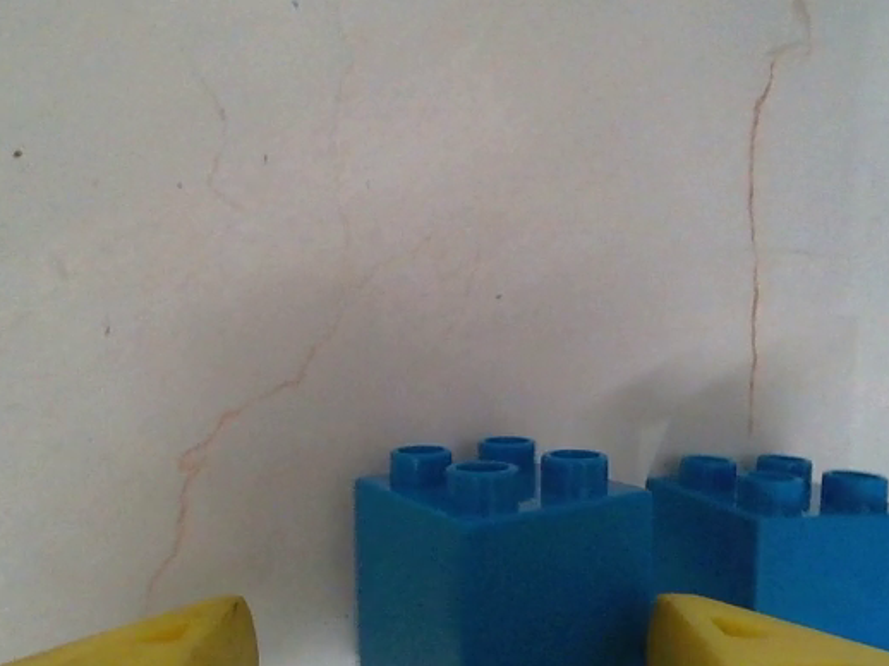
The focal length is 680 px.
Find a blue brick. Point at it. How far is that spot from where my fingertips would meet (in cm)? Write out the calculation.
Where the fingertips would meet: at (449, 631), depth ≈ 9.4 cm
Blue brick: at (503, 569), depth ≈ 8.6 cm
Forward = object depth − fingertip depth = 8.6 − 9.4 = -0.8 cm
Right of the fingertips ≈ 0.7 cm
Down from the fingertips ≈ -1.1 cm
Distance = √(forward² + right² + down²) = √((-0.8)² + 0.7² + (-1.1)²) = 1.5 cm
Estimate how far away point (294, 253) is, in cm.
10.9
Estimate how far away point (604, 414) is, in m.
0.12
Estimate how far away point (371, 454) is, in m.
0.11
